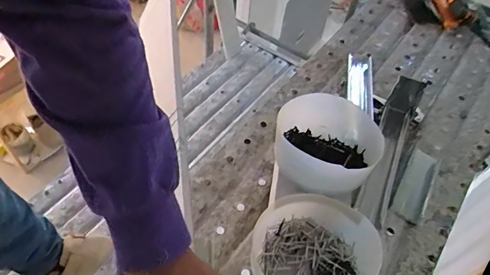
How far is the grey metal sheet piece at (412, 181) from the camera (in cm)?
63.1
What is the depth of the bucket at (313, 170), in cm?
59.2
